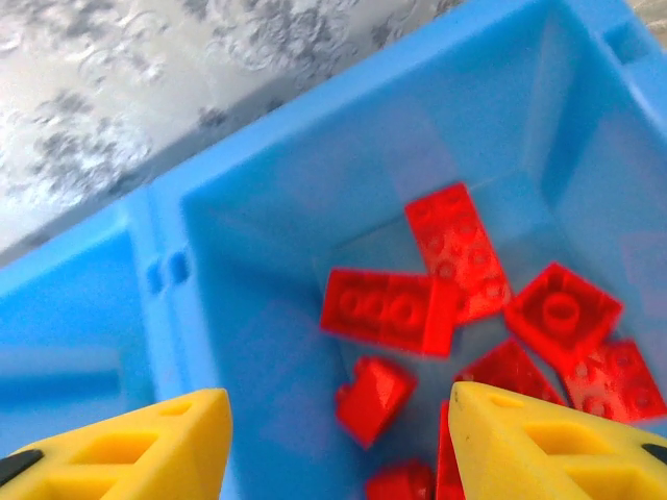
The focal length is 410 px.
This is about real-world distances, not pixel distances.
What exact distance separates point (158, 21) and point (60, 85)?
0.145ft

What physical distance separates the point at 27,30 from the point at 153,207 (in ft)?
0.219

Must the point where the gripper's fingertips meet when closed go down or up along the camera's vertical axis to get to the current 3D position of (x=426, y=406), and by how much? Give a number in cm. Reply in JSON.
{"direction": "down", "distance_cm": 4.0}

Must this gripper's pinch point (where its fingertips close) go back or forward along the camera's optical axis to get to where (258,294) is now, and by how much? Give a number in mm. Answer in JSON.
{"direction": "forward", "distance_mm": 70}

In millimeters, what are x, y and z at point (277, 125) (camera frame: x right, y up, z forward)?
(-19, 41, 132)

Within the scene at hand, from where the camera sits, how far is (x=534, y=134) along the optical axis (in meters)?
0.174

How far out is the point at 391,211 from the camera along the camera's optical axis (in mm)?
210

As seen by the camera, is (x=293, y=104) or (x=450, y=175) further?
(x=450, y=175)

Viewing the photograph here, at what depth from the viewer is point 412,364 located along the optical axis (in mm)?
203

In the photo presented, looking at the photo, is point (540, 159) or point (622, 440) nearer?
point (622, 440)

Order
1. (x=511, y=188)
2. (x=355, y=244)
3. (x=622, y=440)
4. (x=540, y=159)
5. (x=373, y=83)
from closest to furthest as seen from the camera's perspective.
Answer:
(x=622, y=440) → (x=373, y=83) → (x=540, y=159) → (x=511, y=188) → (x=355, y=244)

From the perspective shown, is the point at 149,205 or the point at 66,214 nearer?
the point at 149,205

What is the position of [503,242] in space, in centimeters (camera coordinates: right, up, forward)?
(8.4, 0.4, 20.1)

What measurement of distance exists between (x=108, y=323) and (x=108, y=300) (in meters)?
0.032

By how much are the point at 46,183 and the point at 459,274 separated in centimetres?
19.4

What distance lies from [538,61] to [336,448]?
0.164 metres

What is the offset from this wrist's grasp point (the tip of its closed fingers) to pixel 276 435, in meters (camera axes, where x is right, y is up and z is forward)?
(-0.020, -0.026, 0.041)

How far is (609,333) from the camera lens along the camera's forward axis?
169 millimetres

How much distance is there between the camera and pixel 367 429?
177 millimetres

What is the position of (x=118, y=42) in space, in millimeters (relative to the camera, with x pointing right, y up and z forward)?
(-77, 74, 143)

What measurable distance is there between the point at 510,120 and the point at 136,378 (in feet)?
0.856

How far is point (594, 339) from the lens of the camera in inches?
6.29

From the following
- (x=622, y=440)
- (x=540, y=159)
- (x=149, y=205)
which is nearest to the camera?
(x=622, y=440)

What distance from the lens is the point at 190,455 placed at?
0.232ft

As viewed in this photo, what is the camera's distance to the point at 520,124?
170mm

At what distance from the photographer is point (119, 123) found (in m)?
0.171

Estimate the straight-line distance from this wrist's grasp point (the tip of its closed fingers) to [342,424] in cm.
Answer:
9.9
